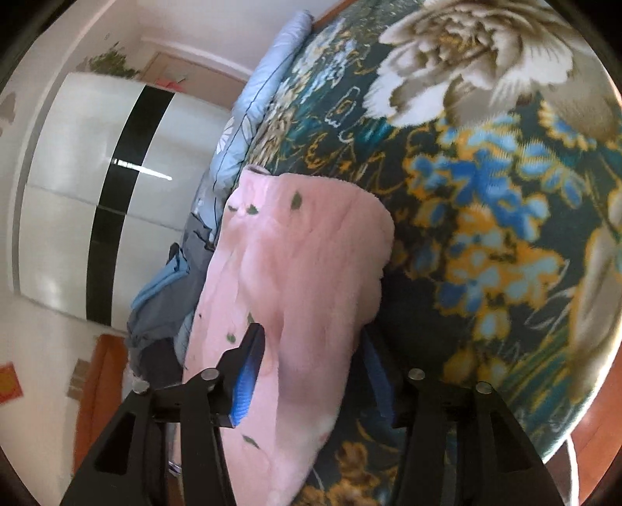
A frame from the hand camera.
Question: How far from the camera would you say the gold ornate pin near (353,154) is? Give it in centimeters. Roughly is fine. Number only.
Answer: not in view

Question: Give a pixel on a plush floral blanket, and its distance along the optical axis in centimeters.
Answer: (485,217), 8 centimetres

Question: I'm trying to figure out if the spot at (261,75) or the spot at (134,224) is closer to the camera. Which?
Answer: spot at (261,75)

